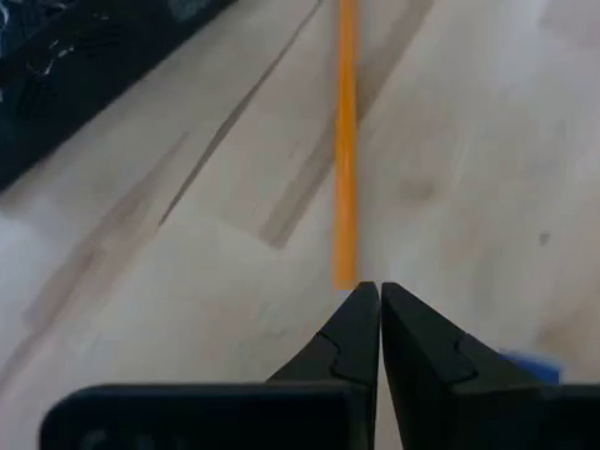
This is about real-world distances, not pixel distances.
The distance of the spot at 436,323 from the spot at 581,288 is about 8cm.
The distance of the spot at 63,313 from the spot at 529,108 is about 18cm.
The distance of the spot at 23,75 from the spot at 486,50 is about 17cm.
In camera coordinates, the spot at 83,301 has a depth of 14cm.
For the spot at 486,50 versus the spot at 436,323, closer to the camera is the spot at 436,323.
